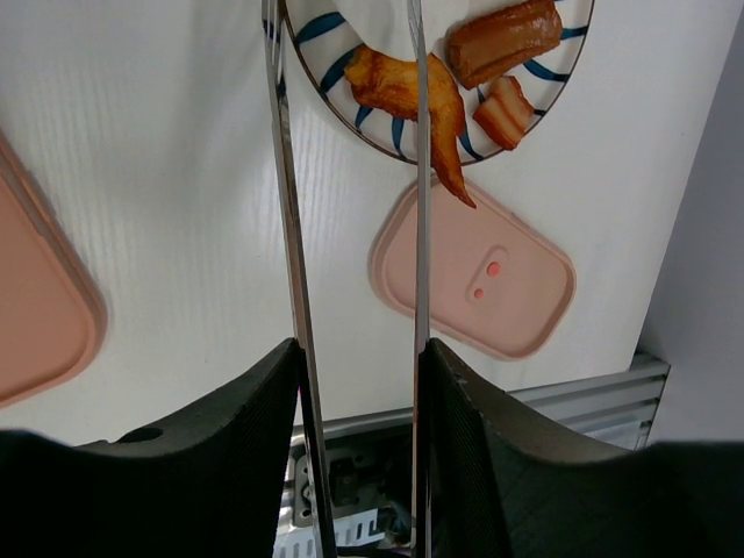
From fingertips to the striped plate seen at (323, 40), what's the distance?
Answer: The gap is 6.9 inches.
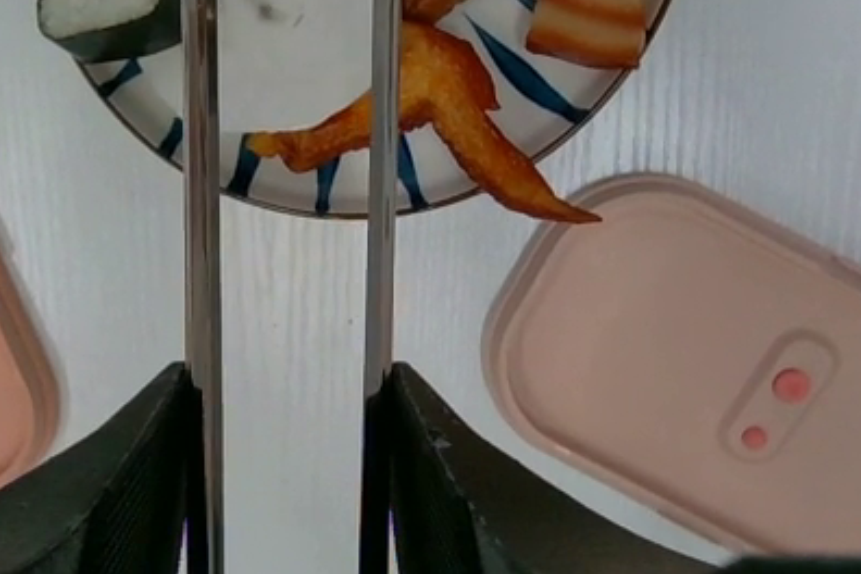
From fingertips to the divided lunch box tray seen at (777, 398), what's the distance?
Answer: The gap is 8.2 inches.
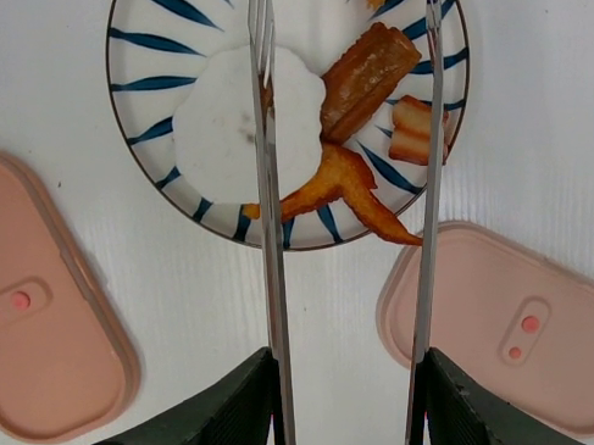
From fingertips to the plate seen at (165, 33), what's the distance?
Answer: The gap is 9.2 inches.
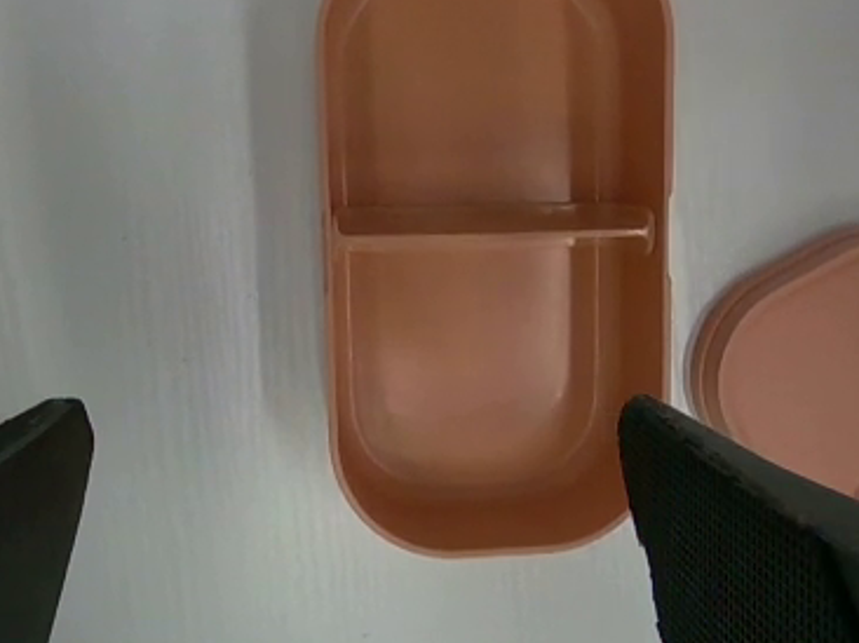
From fingertips to the divided lunch box tray seen at (494, 36), what's the distance?
Answer: The gap is 7.2 inches.
